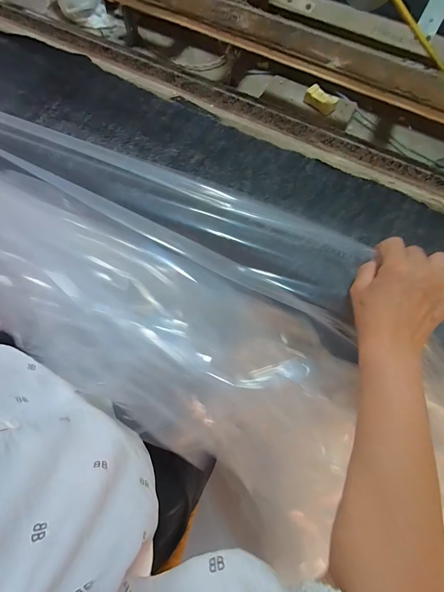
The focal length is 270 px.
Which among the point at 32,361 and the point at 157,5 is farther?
the point at 157,5

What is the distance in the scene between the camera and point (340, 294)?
0.34m

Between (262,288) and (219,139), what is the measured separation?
25.6 cm

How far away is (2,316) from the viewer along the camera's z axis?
0.42 m

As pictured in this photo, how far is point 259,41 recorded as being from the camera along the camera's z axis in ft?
1.18

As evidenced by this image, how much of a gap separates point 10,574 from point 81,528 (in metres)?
0.04

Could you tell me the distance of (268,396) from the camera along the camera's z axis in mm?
453

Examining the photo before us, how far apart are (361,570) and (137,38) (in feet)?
2.60

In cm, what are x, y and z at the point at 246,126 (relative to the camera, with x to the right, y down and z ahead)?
(3.9, -27.6, 43.8)

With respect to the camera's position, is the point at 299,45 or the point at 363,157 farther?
the point at 363,157

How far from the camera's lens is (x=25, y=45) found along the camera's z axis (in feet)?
1.56

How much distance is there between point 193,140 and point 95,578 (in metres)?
0.50

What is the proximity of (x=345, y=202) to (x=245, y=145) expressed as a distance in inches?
7.07

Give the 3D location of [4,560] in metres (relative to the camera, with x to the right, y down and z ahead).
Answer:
(-0.125, 0.152, 0.155)

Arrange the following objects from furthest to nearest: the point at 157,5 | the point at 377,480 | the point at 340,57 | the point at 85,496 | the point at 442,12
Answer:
the point at 442,12
the point at 157,5
the point at 340,57
the point at 377,480
the point at 85,496

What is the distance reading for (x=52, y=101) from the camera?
437mm

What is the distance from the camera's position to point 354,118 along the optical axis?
44.5cm

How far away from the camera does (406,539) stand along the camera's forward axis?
0.21 metres

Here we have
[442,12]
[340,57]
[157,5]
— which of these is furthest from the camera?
[442,12]

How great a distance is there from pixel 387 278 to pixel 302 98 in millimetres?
341

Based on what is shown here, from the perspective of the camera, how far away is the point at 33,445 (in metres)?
0.23

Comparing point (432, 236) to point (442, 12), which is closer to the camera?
point (432, 236)

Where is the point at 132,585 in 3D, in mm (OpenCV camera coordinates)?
(-66, 212, 196)
